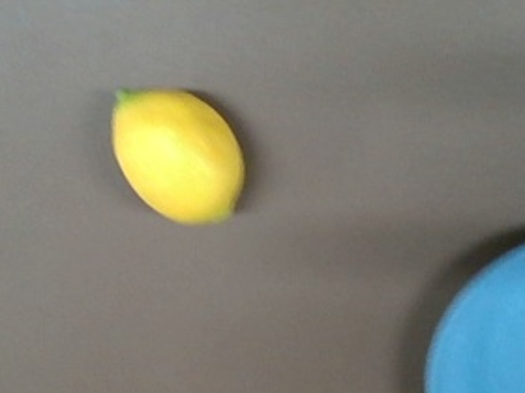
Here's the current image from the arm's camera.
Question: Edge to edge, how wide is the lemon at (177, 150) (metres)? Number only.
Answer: 0.071

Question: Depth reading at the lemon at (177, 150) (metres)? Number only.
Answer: 0.399

